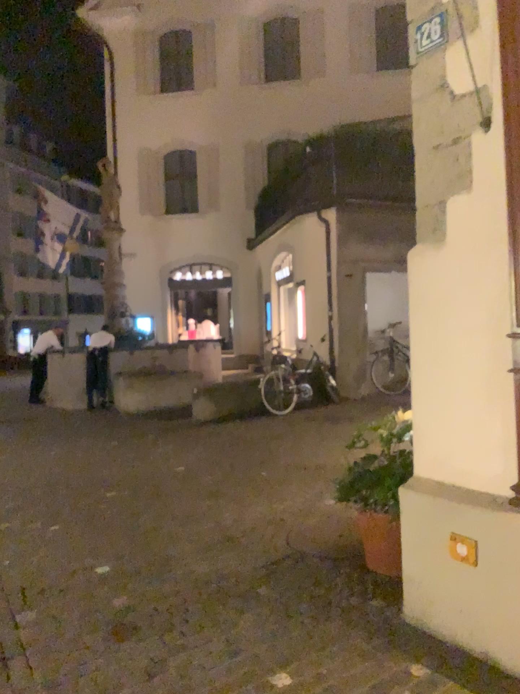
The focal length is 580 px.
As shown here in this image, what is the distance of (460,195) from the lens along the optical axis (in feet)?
8.96

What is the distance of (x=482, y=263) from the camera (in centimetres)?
262

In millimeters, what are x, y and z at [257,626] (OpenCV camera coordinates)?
(-8, 1481, 3008)

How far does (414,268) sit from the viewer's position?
2988 millimetres

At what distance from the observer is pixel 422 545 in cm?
280

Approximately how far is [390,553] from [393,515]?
0.75 feet

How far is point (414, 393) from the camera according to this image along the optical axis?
10.0 ft

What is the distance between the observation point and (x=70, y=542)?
4.29 metres

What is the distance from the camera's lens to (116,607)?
3305 millimetres

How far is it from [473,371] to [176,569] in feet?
7.45

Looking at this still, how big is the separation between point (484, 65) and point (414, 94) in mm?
471

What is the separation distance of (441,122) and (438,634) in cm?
244

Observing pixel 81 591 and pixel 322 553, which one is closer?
pixel 81 591

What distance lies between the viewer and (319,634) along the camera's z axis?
2889mm

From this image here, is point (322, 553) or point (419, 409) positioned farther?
point (322, 553)

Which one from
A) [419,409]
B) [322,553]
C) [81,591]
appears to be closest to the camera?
[419,409]

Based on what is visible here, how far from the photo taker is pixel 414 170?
3.00 m

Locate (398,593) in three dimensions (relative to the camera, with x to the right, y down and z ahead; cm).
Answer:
(74, 135, 308)

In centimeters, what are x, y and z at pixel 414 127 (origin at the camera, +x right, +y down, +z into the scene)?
(80, -109, 300)

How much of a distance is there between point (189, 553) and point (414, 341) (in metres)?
2.15

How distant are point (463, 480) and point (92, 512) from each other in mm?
3296

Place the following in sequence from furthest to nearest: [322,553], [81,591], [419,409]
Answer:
1. [322,553]
2. [81,591]
3. [419,409]
